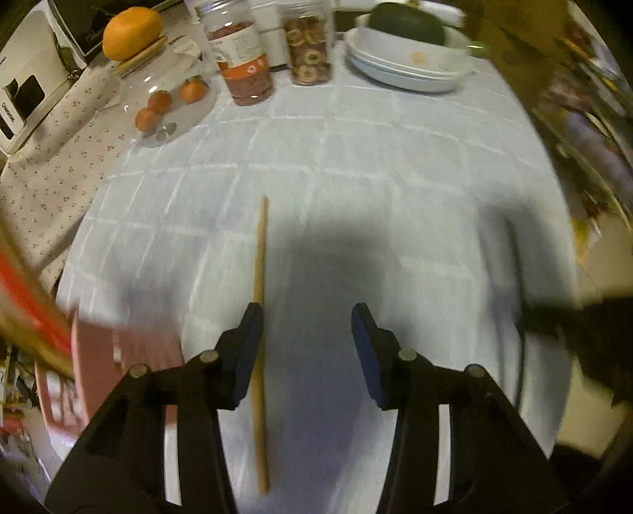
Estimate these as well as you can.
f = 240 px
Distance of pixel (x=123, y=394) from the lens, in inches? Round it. The camera is 2 in from pixel (x=123, y=394).
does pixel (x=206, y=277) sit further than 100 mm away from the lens Yep
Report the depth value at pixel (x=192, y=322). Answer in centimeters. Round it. Close to 17 cm.
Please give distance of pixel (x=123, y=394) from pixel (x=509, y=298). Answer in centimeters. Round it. I get 23 cm.
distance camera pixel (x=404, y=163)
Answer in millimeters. Somewhere near 193 mm.
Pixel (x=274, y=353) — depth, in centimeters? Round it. Approximately 15 cm.
